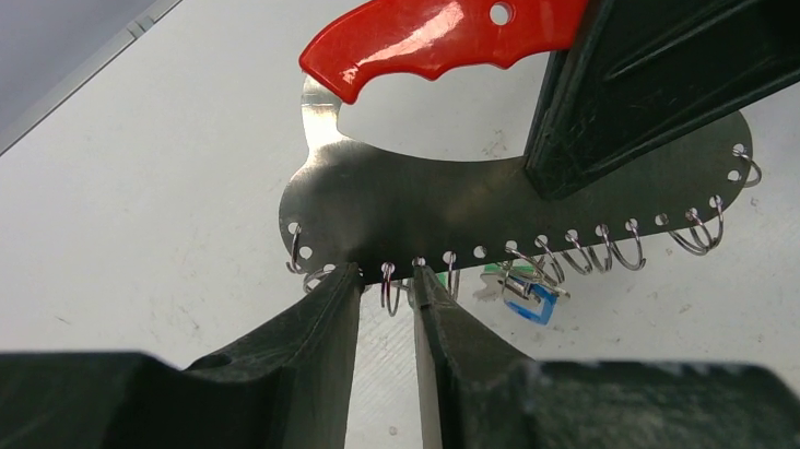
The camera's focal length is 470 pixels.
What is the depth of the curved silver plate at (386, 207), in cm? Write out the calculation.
Physical size ~ 13.5 cm
Opposite edges: (293, 177), (715, 211)
Size in the image = sqrt((715 - 293)**2 + (211 - 177)**2) = 423 px
Distance = focal length * physical size / size in the image = 470 * 13.5 / 423 = 15.0 cm
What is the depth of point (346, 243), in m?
0.15
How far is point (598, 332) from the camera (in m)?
0.37
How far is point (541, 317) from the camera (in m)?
0.37
